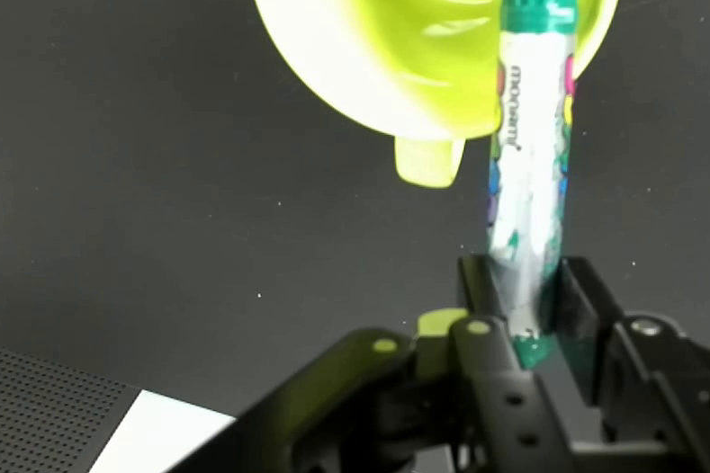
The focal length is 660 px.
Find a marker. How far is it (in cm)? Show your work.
Position in the image: (535, 81)
Edges: (498, 128), (568, 133)
Size in the image = √((568 - 498)² + (133 - 128)²) = 70 px
Real size ≈ 1.6 cm
Depth = focal length × real size / size in the image = 660 × 1.6 / 70 = 15.1 cm
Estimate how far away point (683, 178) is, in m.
0.272
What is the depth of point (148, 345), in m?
0.421
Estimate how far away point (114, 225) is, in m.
0.360
